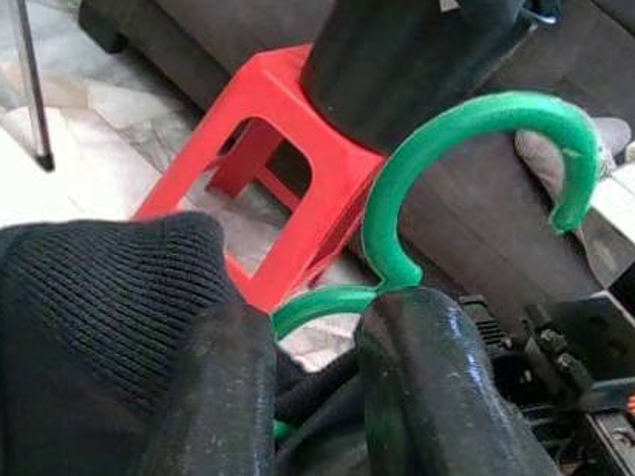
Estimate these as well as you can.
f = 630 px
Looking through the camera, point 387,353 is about 76mm away.
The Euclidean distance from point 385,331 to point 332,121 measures 944mm.
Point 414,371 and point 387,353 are 6mm apart.
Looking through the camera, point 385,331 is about 79mm away.
